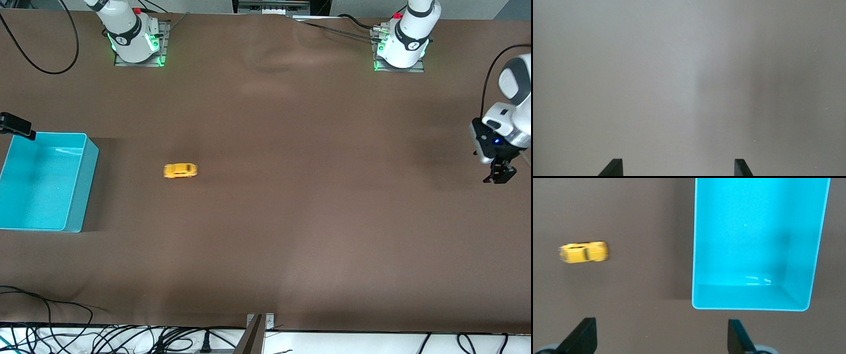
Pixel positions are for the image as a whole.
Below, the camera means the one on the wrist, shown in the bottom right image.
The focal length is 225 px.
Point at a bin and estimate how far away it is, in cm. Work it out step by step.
Pixel: (817, 224)
Edges: (694, 225), (822, 228)
Apparent size = √((822 - 694)² + (228 - 225)²) = 128 px
Physical size ≈ 25.6 cm
Depth = focal length × physical size / apparent size = 225 × 25.6 / 128 = 45.0 cm
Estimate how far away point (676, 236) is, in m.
0.531
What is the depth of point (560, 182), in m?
0.509
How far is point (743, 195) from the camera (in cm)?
50.4
